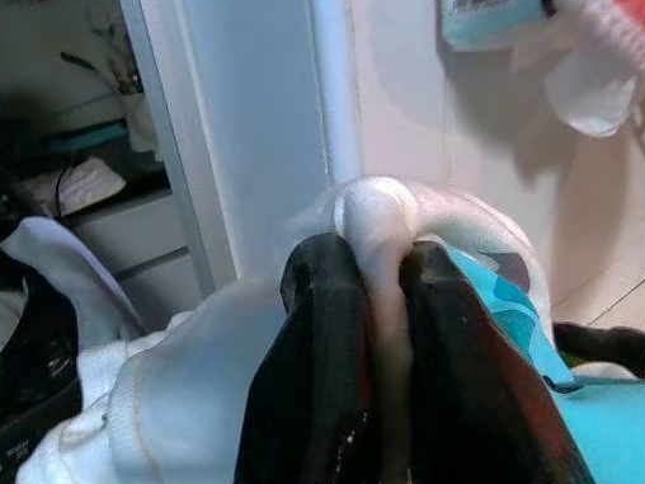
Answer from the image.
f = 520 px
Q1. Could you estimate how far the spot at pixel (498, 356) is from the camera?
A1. Roughly 0.064 metres.

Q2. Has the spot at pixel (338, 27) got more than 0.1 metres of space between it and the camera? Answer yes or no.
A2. Yes

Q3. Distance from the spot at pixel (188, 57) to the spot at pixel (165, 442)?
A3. It comes to 0.245 metres.

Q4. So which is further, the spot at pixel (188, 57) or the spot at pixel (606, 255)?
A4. The spot at pixel (606, 255) sits farther back.

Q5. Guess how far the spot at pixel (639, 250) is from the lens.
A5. Roughly 0.456 metres.

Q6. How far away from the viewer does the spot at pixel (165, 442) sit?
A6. About 0.133 metres.

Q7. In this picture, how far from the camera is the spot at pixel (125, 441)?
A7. Maybe 0.139 metres.

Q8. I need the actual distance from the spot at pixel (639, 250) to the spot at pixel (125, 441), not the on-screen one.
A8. Close to 0.466 metres.

